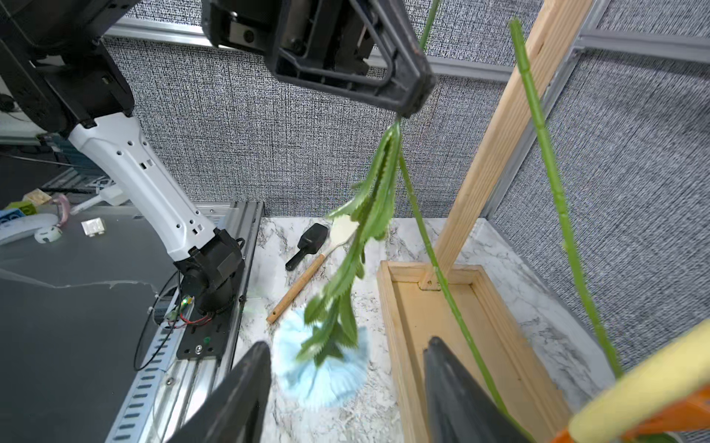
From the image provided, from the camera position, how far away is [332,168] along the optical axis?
719 mm

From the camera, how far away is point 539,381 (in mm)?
394

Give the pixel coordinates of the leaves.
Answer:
[357, 244]

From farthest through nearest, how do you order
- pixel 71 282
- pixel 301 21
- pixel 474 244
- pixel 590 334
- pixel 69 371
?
pixel 474 244 → pixel 590 334 → pixel 71 282 → pixel 69 371 → pixel 301 21

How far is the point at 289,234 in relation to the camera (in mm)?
660

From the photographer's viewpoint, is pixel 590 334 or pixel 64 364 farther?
pixel 590 334

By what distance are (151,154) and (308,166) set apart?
1.312 ft

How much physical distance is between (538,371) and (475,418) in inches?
19.14

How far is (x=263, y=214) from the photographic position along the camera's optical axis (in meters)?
0.737

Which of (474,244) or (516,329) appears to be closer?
(516,329)

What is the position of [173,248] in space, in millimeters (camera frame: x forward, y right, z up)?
(373, -258, -47)

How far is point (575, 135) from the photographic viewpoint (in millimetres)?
604

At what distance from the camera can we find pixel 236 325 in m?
0.457

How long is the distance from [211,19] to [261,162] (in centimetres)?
59.1

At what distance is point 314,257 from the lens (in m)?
0.606

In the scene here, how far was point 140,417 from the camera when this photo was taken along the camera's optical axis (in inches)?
13.40

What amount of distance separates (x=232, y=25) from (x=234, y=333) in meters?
0.452

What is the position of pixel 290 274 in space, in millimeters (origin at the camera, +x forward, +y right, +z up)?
(561, -126, -126)
